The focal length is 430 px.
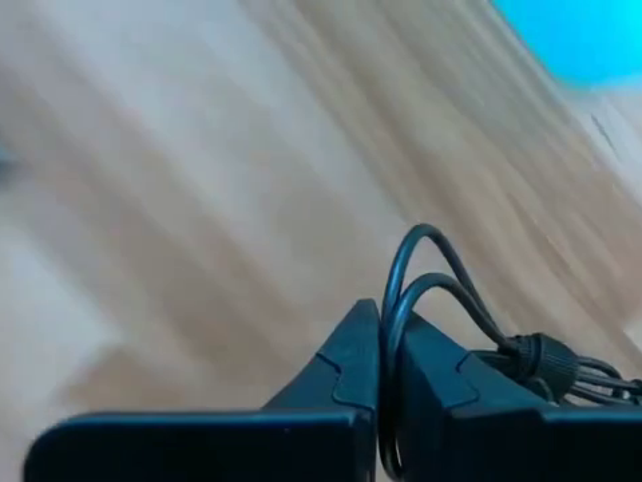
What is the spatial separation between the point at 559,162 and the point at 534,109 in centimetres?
2.0

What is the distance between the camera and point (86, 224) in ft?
0.496

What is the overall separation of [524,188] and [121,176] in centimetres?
13.8

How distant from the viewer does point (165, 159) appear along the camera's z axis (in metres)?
0.149

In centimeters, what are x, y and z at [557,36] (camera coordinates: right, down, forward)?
(7.9, -6.8, 14.0)

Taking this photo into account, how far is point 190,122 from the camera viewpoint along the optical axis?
148mm

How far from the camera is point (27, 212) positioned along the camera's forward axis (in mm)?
152

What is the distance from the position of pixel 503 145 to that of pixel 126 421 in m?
0.142

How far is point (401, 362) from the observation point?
7.9 centimetres

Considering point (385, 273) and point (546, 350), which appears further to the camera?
point (385, 273)

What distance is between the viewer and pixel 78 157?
0.492 feet

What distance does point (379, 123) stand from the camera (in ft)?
0.476

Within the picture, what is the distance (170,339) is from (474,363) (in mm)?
114

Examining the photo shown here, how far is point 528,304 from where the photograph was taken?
0.147 meters

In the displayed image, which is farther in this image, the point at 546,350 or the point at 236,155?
the point at 236,155

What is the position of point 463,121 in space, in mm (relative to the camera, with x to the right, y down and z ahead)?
(48, -41, 144)

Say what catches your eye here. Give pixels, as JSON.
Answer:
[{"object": "short black USB cable", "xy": [462, 293]}]
